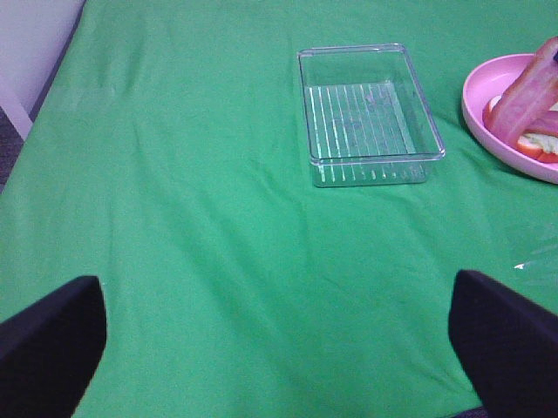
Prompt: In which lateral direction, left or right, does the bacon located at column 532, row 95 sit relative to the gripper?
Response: Right

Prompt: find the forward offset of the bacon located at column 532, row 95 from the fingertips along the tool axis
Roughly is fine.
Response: 36 cm

